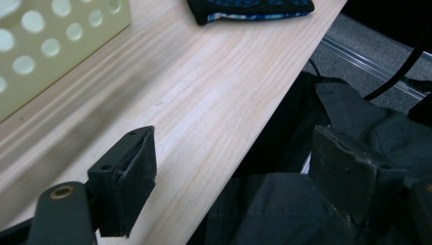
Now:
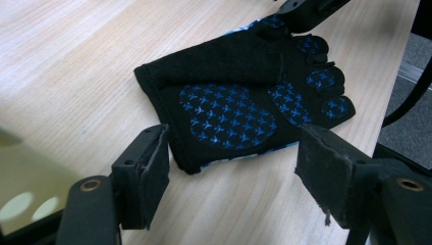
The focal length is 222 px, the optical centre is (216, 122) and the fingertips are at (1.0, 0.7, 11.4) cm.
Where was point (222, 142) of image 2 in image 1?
[223, 3]
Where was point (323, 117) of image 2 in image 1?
[291, 4]
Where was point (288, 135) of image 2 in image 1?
[267, 8]
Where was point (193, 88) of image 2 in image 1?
out of view
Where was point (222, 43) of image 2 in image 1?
out of view
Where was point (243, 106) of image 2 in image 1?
out of view
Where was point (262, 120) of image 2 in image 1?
out of view
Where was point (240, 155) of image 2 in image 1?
[234, 13]
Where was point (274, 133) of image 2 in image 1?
[258, 5]
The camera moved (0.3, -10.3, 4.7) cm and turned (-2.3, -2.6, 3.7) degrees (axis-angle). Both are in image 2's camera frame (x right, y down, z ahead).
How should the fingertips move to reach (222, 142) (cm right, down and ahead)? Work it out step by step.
Same point in image 1: (223, 3)
Lens distortion: small
Without the rotation = (223, 3) rotated by (2.3, 2.6, -3.7) degrees = (225, -9)
Shift in y = -9 - 142 = -151 px
Pixels from centre = -9 - 122 = -131 px
Depth = (focal length * move down - pixels from centre * move ahead) / shift = (222 * (-10.3) - (-131) * 4.7) / (-151) = (-2286.6 - (-615.7)) / (-151) = -1670.9 / (-151) = 11.1 cm
Right of the camera = (x - centre x) * depth / focal length = (222 - 216) * 11.1 / 222 = 0.3 cm
Down from the camera = (y - centre y) * depth / focal length = (142 - 122) * 11.1 / 222 = 1.0 cm
Offset = (right, down, depth) - fingertips = (0.3, 1.0, 11.1) - (1.0, 0.7, 11.4) = (-0.7, 0.3, -0.3) cm
Between the fingers? yes
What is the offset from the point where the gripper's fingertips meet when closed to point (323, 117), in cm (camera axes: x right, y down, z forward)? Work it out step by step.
Same point in image 1: (291, 4)
Lens distortion: small
Without the rotation = (291, 4) rotated by (2.3, 2.6, -3.7) degrees = (296, -15)
Shift in y = -15 - 117 = -132 px
Pixels from centre = -15 - 122 = -137 px
Depth = (focal length * move down - pixels from centre * move ahead) / shift = (222 * (-10.3) - (-137) * 4.7) / (-132) = (-2286.6 - (-643.9)) / (-132) = -1642.7 / (-132) = 12.4 cm
Right of the camera = (x - centre x) * depth / focal length = (323 - 216) * 12.4 / 222 = 6.0 cm
Down from the camera = (y - centre y) * depth / focal length = (117 - 122) * 12.4 / 222 = -0.3 cm
Offset = (right, down, depth) - fingertips = (6.0, -0.3, 12.4) - (1.0, 0.7, 11.4) = (5.0, -1.0, 1.0) cm
Between the fingers? no
